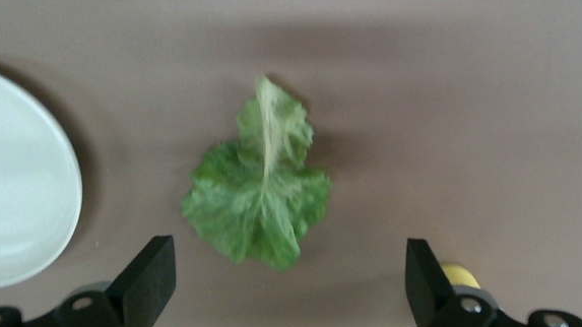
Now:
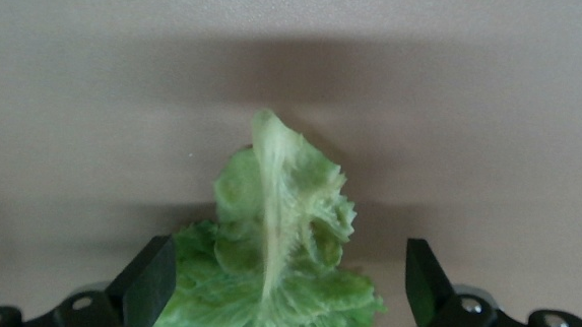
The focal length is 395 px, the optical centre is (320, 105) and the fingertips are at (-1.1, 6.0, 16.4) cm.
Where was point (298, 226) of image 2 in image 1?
[281, 138]
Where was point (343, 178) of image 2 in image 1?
[304, 111]
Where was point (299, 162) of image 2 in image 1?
[279, 102]
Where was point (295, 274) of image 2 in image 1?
[281, 165]
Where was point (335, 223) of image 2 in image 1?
[302, 137]
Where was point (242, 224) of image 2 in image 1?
[252, 138]
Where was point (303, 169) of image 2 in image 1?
[281, 105]
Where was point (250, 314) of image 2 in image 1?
[258, 186]
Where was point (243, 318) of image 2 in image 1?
[254, 189]
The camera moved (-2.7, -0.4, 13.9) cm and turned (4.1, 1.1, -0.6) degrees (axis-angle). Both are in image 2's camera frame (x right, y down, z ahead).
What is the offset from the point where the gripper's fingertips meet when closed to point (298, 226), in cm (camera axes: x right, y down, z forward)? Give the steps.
Same point in image 1: (281, 138)
Lens distortion: small
With the camera's turn undone = (281, 138) rotated by (-4.1, -1.1, 0.6) degrees = (272, 166)
Disparity in y = 166 - 226 = -60 px
Pixels from centre = 166 - 105 = 61 px
Depth = (focal length · move down - pixels from centre · move ahead) / disparity = (395 · (-0.4) - 61 · 13.9) / (-60) = (-158 - 847.9) / (-60) = -1005.9 / (-60) = 16.8 cm
Right of the camera = (x - centre x) · depth / focal length = (298 - 320) · 16.8 / 395 = -0.9 cm
Down from the camera = (y - centre y) · depth / focal length = (226 - 105) · 16.8 / 395 = 5.1 cm
From the fingertips = (right, down, depth) - fingertips = (-0.9, 5.1, 16.8) - (-1.1, 6.0, 16.4) = (0.2, -0.9, 0.4) cm
Between the fingers? maybe
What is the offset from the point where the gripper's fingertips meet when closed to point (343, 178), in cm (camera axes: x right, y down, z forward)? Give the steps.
Same point in image 1: (304, 111)
Lens distortion: small
With the camera's turn undone = (304, 111) rotated by (-4.1, -1.1, 0.6) degrees = (296, 139)
Disparity in x = 296 - 343 = -47 px
Pixels from centre = 296 - 320 = -24 px
Depth = (focal length · move right - pixels from centre · move ahead) / disparity = (395 · (-2.7) - (-24) · 13.9) / (-47) = (-1066.5 - (-333.6)) / (-47) = -732.9 / (-47) = 15.6 cm
Right of the camera = (x - centre x) · depth / focal length = (343 - 320) · 15.6 / 395 = 0.9 cm
Down from the camera = (y - centre y) · depth / focal length = (178 - 105) · 15.6 / 395 = 2.9 cm
From the fingertips = (right, down, depth) - fingertips = (0.9, 2.9, 15.6) - (-1.1, 6.0, 16.4) = (2.0, -3.1, -0.8) cm
Between the fingers? no
